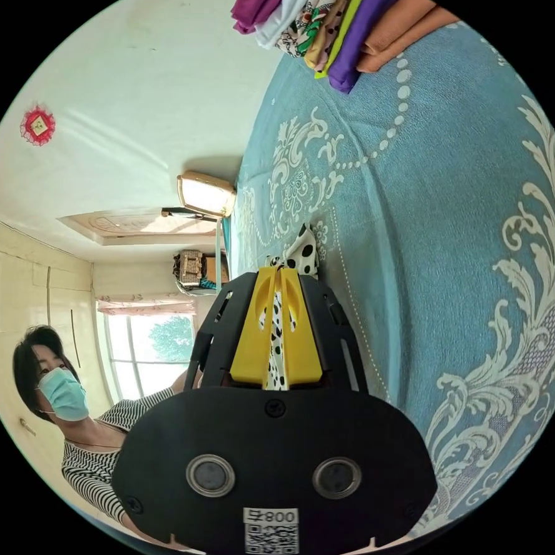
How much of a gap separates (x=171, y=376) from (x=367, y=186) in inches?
166.08

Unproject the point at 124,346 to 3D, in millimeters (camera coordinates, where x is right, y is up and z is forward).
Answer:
(-3188, -1454, 2642)

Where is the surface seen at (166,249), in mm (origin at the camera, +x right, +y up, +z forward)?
(-1656, 407, 2281)

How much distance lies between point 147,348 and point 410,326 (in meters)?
4.103

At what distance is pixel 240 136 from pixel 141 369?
430.3 centimetres

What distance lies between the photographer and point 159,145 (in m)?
0.559

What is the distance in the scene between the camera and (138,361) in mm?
2730

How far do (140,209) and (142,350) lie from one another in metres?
3.077

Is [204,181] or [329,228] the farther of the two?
[204,181]

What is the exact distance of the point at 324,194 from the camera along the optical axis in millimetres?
211

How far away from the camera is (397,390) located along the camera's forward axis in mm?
109

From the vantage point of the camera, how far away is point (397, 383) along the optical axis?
0.364 ft

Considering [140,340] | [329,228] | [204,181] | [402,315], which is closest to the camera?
[402,315]

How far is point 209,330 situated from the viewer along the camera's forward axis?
0.075 m

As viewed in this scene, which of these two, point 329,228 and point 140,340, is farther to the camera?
point 140,340

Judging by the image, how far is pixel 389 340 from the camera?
0.411 ft

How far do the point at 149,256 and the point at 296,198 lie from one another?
3.103 metres

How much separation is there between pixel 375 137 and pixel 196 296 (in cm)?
338.4

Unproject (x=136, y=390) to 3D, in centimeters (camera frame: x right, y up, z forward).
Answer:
(-312.1, -252.3, 262.9)

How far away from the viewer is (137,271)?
2.662m

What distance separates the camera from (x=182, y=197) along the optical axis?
37.71 inches

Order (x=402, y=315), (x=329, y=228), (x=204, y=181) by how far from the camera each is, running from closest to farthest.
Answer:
(x=402, y=315), (x=329, y=228), (x=204, y=181)

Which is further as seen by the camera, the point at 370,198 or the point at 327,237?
the point at 327,237
